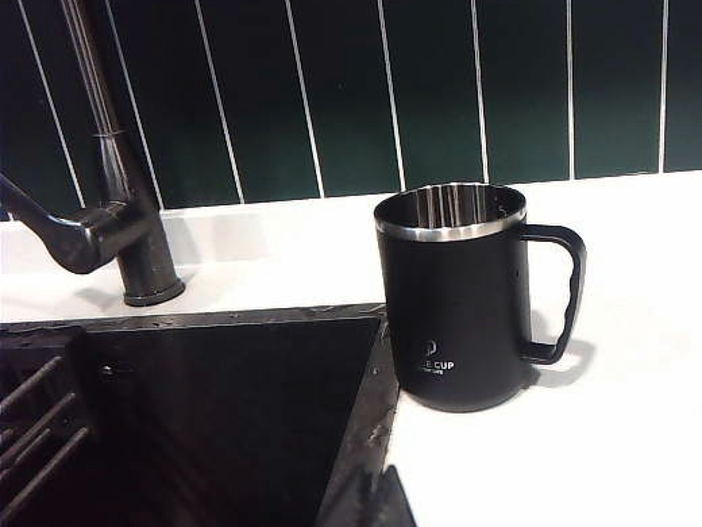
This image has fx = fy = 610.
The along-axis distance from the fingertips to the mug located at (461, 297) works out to 197 mm.
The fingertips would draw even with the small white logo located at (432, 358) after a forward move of 189 mm.
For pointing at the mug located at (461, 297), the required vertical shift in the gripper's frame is down.
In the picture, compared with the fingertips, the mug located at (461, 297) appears higher.
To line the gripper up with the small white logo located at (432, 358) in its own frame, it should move 1 mm to the right and 141 mm down.
